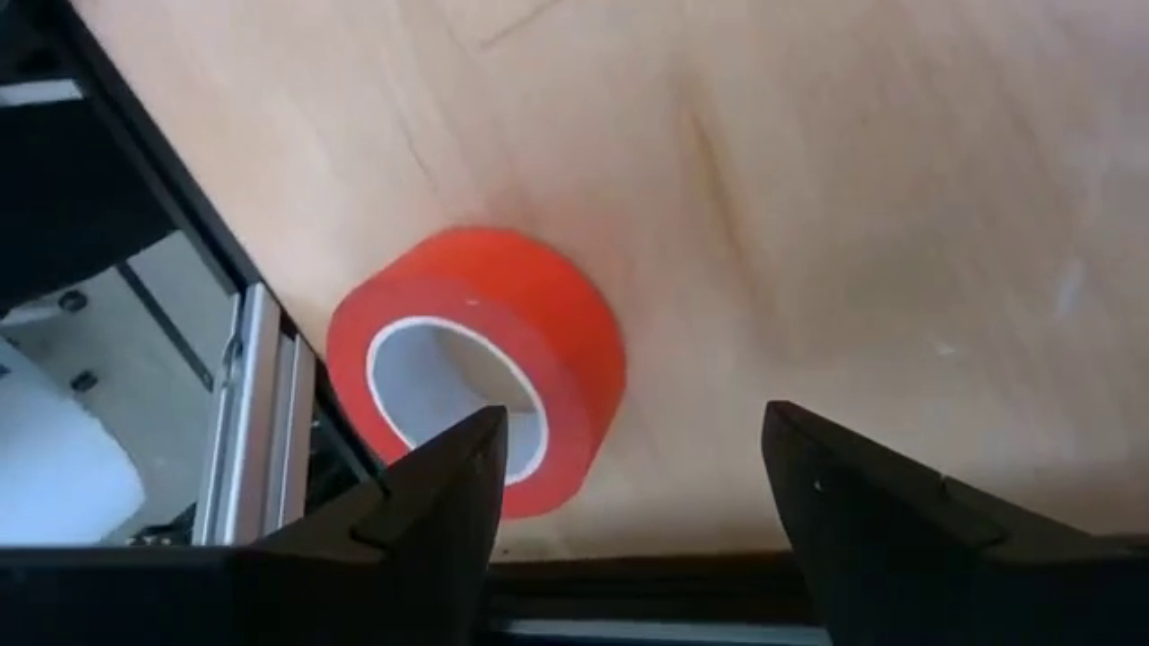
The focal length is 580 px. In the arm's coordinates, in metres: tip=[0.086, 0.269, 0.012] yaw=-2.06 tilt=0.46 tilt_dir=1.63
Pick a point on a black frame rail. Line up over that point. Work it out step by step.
Black frame rail: at (153, 142)
Where the gripper would land: (656, 377)
Offset right in the picture: about -0.128 m
Offset up in the picture: about 0.035 m
Picture right, in the arm's axes = (cos(yaw), sin(yaw)) = (cos(-2.06), sin(-2.06)) = (-0.470, -0.883)
Picture up, in the arm's axes = (-sin(yaw), cos(yaw)) = (0.883, -0.470)
Move = offset right * picture right + offset up * picture up = -0.128 * (-0.470, -0.883) + 0.035 * (0.883, -0.470) = (0.091, 0.097) m
Goal = tip + move = (0.086, 0.269) + (0.091, 0.097) = (0.177, 0.366) m
Length of the move = sqrt(0.091^2 + 0.097^2) = 0.133 m
Lined up already (within 0.02 m)? 0.133 >= 0.02, so no
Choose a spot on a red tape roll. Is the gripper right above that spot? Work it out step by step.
Red tape roll: at (476, 366)
Where the gripper would land: (656, 377)
Offset right in the picture: about -0.041 m
Offset up in the picture: about -0.007 m
Picture right, in the arm's axes = (cos(yaw), sin(yaw)) = (cos(-2.06), sin(-2.06)) = (-0.470, -0.883)
Picture up, in the arm's axes = (-sin(yaw), cos(yaw)) = (0.883, -0.470)
Move = offset right * picture right + offset up * picture up = -0.041 * (-0.470, -0.883) + (-0.007) * (0.883, -0.470) = (0.013, 0.039) m
Goal = tip + move = (0.086, 0.269) + (0.013, 0.039) = (0.099, 0.308) m
Length of the move = sqrt(0.013^2 + 0.039^2) = 0.041 m
Lined up (within 0.02 m)? 0.041 >= 0.02, so no
